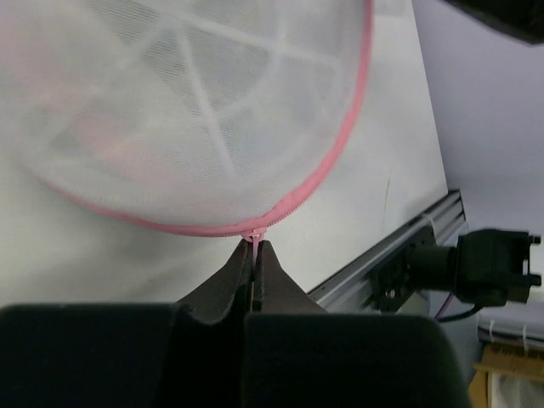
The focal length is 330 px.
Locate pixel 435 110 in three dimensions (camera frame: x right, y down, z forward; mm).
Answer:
(330, -191, 660)

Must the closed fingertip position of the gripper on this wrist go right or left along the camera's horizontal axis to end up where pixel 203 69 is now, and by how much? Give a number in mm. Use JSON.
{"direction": "left", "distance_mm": 22}

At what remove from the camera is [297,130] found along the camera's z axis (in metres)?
0.139

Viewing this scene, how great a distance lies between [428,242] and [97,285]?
0.478m

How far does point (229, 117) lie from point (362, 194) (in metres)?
0.318

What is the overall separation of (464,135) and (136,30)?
0.664 metres

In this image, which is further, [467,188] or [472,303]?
[467,188]

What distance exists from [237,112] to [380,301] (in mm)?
352

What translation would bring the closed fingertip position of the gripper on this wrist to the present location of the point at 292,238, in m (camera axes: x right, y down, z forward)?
(0.028, 0.014, 0.180)

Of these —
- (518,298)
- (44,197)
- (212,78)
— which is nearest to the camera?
(212,78)

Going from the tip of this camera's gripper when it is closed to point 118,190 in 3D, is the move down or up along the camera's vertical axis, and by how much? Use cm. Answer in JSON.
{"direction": "up", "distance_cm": 2.4}

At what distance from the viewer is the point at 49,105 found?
0.436ft

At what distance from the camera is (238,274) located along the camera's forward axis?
0.101m

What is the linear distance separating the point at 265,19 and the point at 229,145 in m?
0.054

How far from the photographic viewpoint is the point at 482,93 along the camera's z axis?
1.958 ft

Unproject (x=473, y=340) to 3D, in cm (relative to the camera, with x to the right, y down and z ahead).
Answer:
(40.9, 27.1, 66.5)

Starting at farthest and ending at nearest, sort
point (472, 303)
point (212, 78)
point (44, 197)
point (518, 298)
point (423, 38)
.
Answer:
point (423, 38) → point (472, 303) → point (518, 298) → point (44, 197) → point (212, 78)

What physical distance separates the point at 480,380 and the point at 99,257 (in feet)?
2.477

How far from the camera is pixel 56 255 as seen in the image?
190mm

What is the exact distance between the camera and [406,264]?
462 millimetres

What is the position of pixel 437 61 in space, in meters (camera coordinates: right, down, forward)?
(0.320, -0.278, 0.633)

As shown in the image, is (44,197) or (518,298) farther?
(518,298)

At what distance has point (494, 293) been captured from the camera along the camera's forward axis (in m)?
0.370

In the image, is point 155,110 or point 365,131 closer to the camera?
point 155,110

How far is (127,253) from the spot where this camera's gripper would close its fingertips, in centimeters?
11.3

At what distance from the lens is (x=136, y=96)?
0.459 feet

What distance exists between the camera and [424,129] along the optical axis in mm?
582
